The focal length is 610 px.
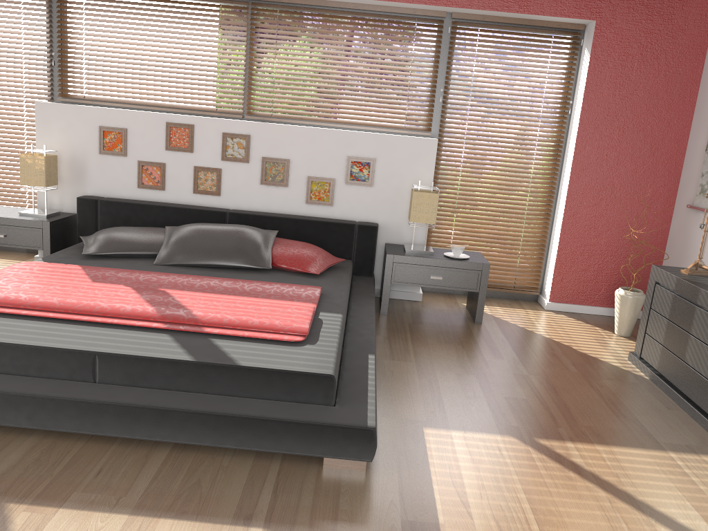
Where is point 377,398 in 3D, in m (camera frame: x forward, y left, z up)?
(2.89, -0.11, -0.63)

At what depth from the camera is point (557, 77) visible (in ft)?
14.8

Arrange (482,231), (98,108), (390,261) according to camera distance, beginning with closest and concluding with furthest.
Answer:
(390,261)
(98,108)
(482,231)

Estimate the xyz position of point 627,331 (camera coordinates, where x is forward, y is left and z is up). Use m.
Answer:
(4.19, -1.87, -0.45)

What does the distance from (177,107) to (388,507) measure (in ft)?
11.7

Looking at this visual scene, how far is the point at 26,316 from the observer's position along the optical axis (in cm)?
265

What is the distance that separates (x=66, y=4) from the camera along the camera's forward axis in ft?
15.0

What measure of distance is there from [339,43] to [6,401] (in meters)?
3.32

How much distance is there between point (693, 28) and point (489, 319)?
247cm

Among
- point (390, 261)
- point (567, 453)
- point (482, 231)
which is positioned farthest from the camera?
point (482, 231)

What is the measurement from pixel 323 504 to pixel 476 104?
11.1ft

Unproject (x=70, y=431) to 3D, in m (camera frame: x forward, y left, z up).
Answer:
(2.25, 1.04, -0.61)

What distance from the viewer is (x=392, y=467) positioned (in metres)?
2.31

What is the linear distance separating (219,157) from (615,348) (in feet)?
9.85

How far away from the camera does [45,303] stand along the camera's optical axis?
106 inches

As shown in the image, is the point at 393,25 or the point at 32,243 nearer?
the point at 32,243

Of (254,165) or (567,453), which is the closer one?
(567,453)

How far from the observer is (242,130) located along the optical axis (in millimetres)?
4394

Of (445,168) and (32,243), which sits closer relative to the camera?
(32,243)

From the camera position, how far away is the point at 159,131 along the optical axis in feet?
14.5

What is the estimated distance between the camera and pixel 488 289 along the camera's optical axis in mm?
4865

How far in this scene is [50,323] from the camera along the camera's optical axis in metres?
2.59

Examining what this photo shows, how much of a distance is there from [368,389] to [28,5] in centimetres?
405
